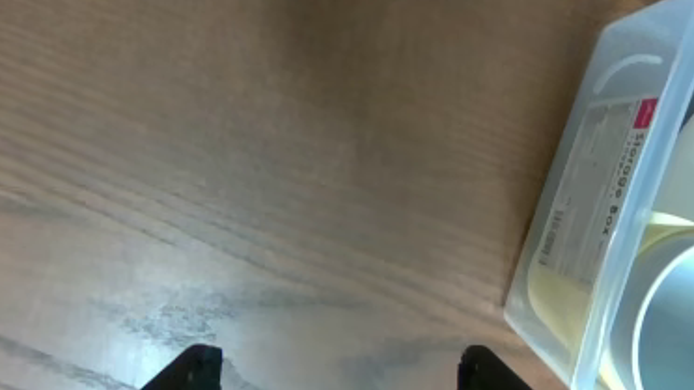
Pixel (581, 353) — depth? Roughly is fine.
=> 8 inches.
What distance separates pixel (278, 334) from the camera? Roughly is fine.
=> 12 inches.
Pixel (508, 40) — depth? Roughly is fine.
=> 12 inches.
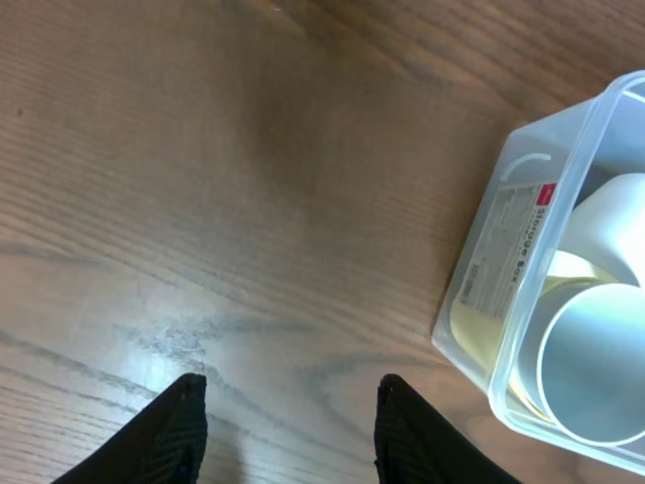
Pixel (332, 28) — depth? Roughly is fine.
=> 11 inches.
What distance separates pixel (641, 463) from the camera? Roughly is fine.
=> 9 inches.
Pixel (640, 166) — depth? Roughly is fine.
=> 11 inches.
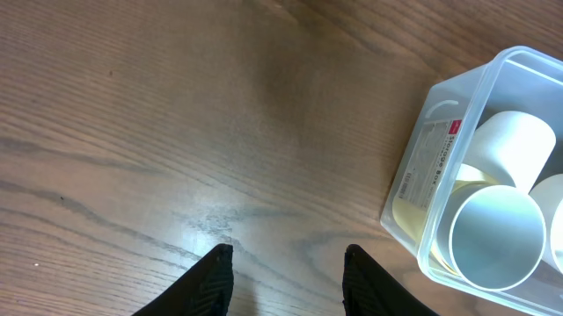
Pixel (322, 128) — depth? Roughly is fine.
=> 12 inches.
What distance separates pixel (76, 148) from the camera? Roughly is fine.
=> 11 inches.
Pixel (417, 222) — depth? Roughly is fine.
=> 9 inches.
